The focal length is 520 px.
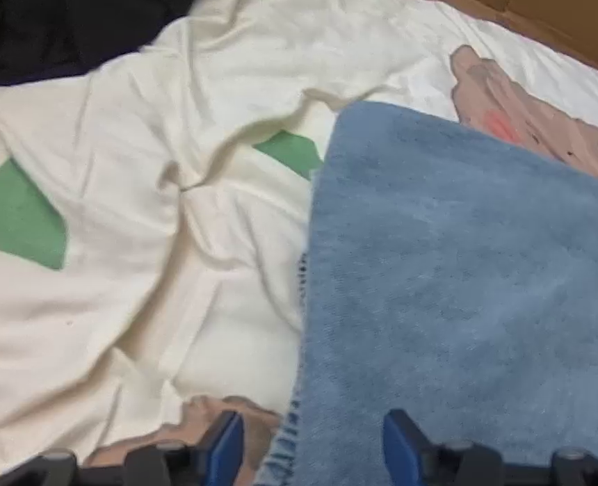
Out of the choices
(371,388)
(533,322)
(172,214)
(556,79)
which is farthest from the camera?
(556,79)

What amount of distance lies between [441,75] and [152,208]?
283mm

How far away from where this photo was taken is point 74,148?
0.918 ft

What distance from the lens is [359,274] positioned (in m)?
0.221

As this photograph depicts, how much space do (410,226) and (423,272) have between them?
25 mm

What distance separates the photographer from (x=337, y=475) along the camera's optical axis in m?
0.165

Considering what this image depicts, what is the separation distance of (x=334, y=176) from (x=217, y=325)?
0.310 feet

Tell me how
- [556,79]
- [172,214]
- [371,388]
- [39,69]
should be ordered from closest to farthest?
[371,388] → [172,214] → [39,69] → [556,79]

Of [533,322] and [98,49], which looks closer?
[533,322]

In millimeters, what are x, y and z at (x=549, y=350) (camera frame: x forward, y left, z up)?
(227, -121, -49)

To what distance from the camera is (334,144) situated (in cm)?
26.8

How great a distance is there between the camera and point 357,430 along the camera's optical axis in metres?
0.177

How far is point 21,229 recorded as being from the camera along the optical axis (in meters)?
0.248

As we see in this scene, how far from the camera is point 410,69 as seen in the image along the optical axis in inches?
16.55

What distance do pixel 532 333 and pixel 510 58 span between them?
0.360m

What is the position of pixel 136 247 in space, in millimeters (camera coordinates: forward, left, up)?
(255, 82, -1)

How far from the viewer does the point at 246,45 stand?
1.259 feet

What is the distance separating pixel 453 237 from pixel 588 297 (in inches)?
3.57

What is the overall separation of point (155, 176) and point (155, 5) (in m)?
0.163

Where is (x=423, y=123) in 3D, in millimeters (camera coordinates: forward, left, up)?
(284, -70, 69)

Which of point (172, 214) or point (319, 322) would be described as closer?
point (319, 322)

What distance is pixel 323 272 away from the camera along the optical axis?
0.714 ft

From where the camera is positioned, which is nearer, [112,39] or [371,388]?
[371,388]
